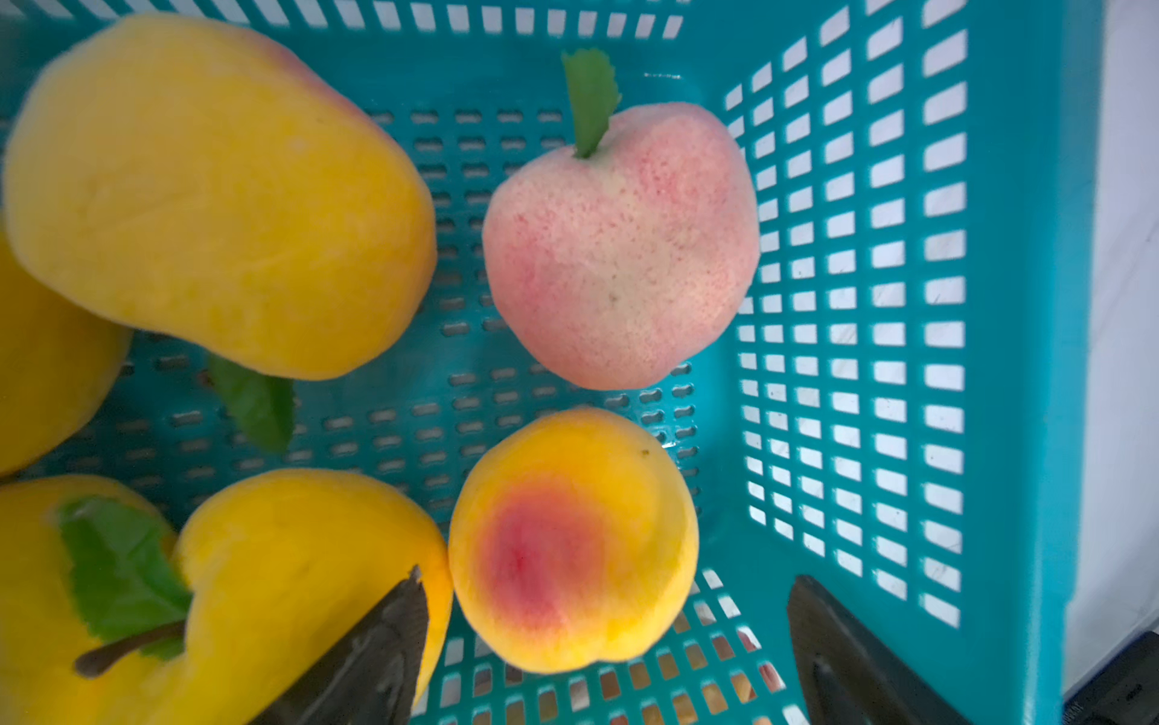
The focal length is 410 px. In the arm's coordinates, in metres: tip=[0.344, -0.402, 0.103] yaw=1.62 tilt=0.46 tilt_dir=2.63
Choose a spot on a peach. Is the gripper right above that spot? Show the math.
Peach: pixel (573, 550)
Where the gripper would land: (594, 592)
Error right in the picture ≈ -0.005 m
Error up in the picture ≈ 0.008 m
Picture right, in the arm's axes = (cos(yaw), sin(yaw)) = (cos(1.62), sin(1.62)) = (-0.049, 0.999)
Picture up, in the arm's axes = (-sin(yaw), cos(yaw)) = (-0.999, -0.049)
Move = error right · picture right + error up · picture up = -0.005 · (-0.049, 0.999) + 0.008 · (-0.999, -0.049) = (-0.008, -0.005) m
Goal = tip + move = (0.344, -0.402) + (-0.008, -0.005) = (0.336, -0.407) m
Length of the move = √((-0.008)² + (-0.005)²) = 0.009 m
Lined up (within 0.02 m)? 0.009 < 0.02, so yes
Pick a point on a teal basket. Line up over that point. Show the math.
Teal basket: pixel (871, 429)
Where the gripper would land: (594, 592)
Error right in the picture ≈ 0.091 m
Error up in the picture ≈ 0.029 m
Picture right, in the arm's axes = (cos(yaw), sin(yaw)) = (cos(1.62), sin(1.62)) = (-0.049, 0.999)
Picture up, in the arm's axes = (-sin(yaw), cos(yaw)) = (-0.999, -0.049)
Move = error right · picture right + error up · picture up = 0.091 · (-0.049, 0.999) + 0.029 · (-0.999, -0.049) = (-0.033, 0.089) m
Goal = tip + move = (0.344, -0.402) + (-0.033, 0.089) = (0.311, -0.313) m
Length of the move = √((-0.033)² + 0.089²) = 0.095 m
Lined up before the move (within 0.02 m)? 0.095 ≥ 0.02, so no
